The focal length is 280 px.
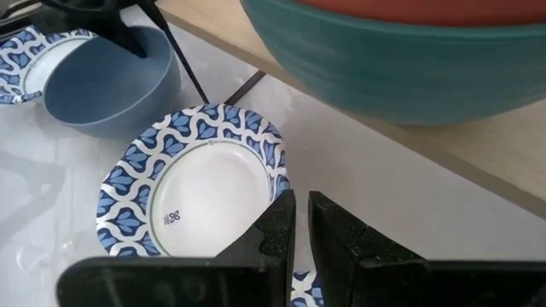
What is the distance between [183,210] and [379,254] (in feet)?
0.844

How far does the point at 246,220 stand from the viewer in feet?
0.878

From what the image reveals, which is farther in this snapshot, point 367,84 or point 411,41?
point 367,84

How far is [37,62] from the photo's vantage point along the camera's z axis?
44.8cm

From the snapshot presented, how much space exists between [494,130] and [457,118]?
47mm

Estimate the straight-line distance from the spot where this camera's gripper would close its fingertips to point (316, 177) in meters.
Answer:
0.176

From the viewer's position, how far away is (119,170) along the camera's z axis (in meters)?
0.269

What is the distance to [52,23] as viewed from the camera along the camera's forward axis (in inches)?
9.65

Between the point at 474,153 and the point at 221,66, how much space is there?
0.345m

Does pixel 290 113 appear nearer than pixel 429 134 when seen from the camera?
No

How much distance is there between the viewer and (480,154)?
115mm

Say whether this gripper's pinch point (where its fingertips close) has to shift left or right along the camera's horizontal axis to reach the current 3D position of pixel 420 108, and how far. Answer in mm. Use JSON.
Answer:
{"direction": "right", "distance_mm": 35}

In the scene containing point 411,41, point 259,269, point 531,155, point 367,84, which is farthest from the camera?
point 531,155

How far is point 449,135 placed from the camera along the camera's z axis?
0.122 m

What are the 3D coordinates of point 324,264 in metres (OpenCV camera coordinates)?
(0.014, 0.033, 0.083)

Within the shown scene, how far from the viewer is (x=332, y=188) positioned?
0.904 feet

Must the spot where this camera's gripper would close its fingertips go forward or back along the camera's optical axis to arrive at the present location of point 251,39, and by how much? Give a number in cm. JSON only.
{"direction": "forward", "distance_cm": 6.8}

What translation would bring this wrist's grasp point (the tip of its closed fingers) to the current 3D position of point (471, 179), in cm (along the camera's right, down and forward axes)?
(7.4, -0.8, 1.0)

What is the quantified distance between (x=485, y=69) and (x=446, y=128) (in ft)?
0.213

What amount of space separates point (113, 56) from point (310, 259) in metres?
0.351

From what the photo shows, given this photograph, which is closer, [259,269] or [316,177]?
[259,269]

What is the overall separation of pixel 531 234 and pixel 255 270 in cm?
29.7

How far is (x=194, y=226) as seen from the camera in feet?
0.898

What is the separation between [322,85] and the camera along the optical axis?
0.099 metres

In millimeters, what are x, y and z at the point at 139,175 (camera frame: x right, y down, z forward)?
(-143, 21, 283)

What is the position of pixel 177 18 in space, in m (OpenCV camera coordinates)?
(-0.074, -0.102, 0.203)

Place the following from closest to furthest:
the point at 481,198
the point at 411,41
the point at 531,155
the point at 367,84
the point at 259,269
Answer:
the point at 259,269 < the point at 411,41 < the point at 367,84 < the point at 531,155 < the point at 481,198
